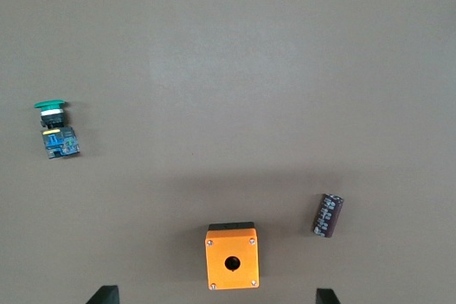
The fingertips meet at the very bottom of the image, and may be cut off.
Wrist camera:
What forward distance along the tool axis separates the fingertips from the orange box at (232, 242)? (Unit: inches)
11.7in
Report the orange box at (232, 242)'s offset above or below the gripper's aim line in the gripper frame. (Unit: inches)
2.8in down
